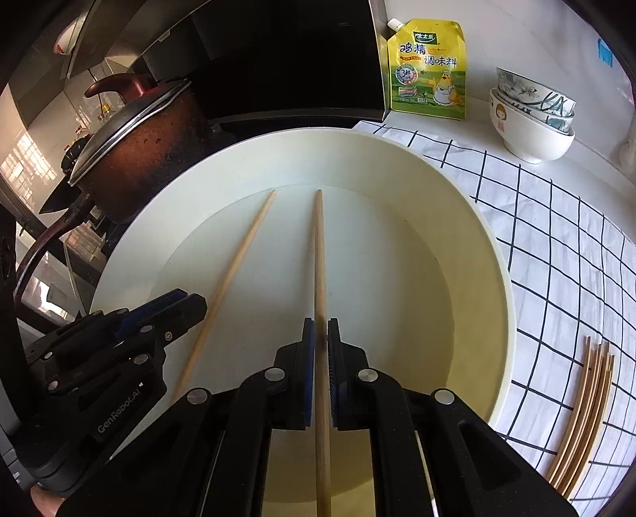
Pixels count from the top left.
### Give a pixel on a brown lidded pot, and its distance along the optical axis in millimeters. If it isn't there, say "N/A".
(135, 138), 151 millimeters

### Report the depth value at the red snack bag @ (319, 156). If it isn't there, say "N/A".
N/A

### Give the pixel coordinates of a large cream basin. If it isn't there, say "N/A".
(496, 255)

